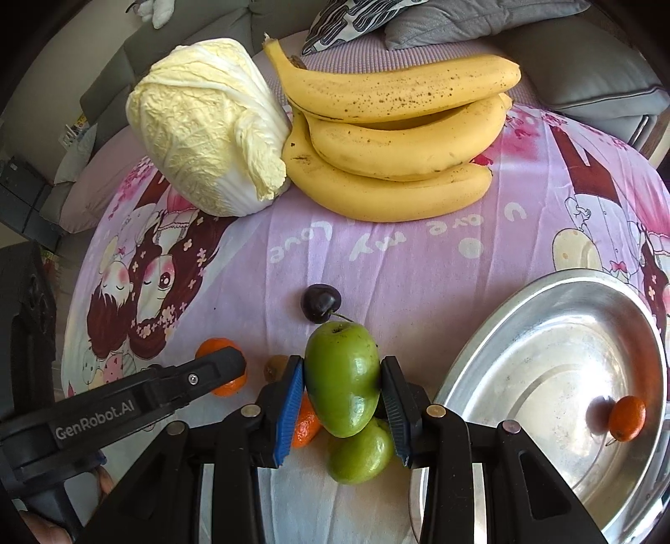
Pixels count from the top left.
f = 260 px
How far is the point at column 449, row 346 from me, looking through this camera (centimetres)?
approximately 15.4 cm

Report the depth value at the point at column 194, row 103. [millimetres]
approximately 96 mm

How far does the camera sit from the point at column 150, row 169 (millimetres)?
approximately 349 mm

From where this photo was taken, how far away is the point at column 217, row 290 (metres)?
approximately 0.213 m

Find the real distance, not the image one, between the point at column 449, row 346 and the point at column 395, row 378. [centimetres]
approximately 7.3 cm

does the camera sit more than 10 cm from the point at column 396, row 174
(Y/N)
Y

